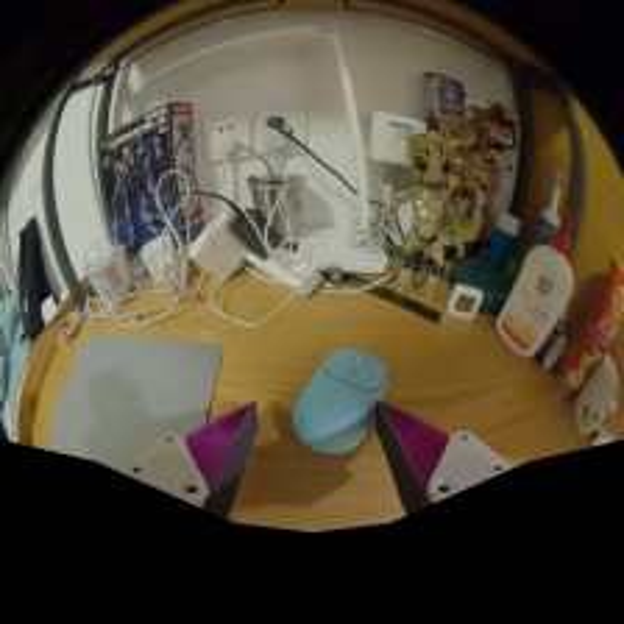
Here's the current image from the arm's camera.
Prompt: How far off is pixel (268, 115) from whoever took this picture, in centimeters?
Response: 30.4 centimeters.

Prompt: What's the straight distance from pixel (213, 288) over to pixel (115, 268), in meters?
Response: 0.183 meters.

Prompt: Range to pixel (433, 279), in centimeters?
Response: 30.8 centimeters.

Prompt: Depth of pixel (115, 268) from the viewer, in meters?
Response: 0.292 meters.

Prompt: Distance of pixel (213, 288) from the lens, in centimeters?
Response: 33.8 centimeters.

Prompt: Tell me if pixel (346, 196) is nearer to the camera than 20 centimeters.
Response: No.

